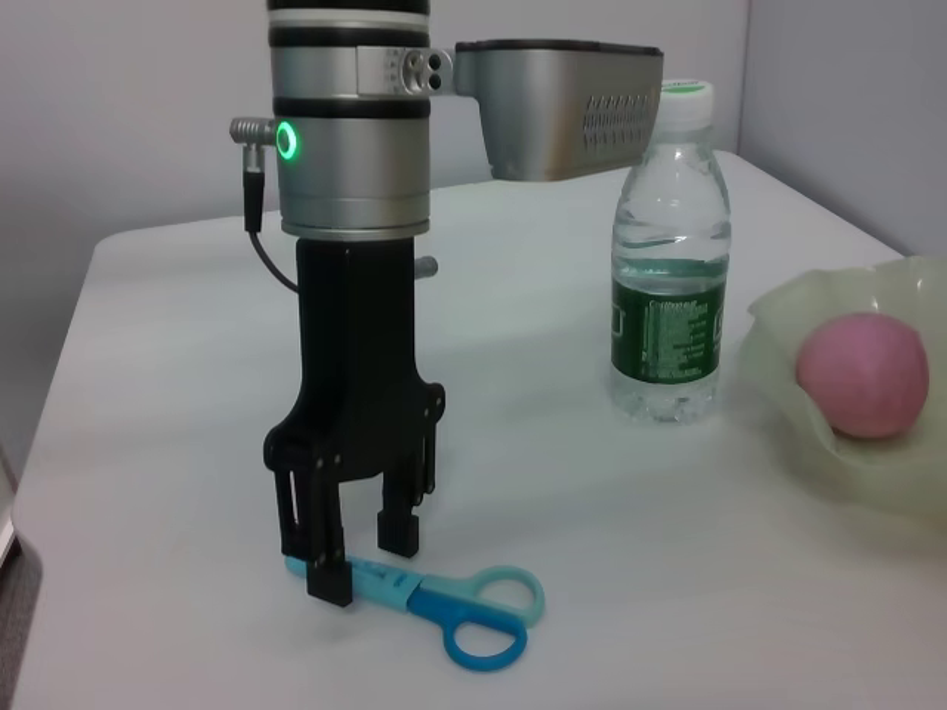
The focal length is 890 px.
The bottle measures 6 cm across.
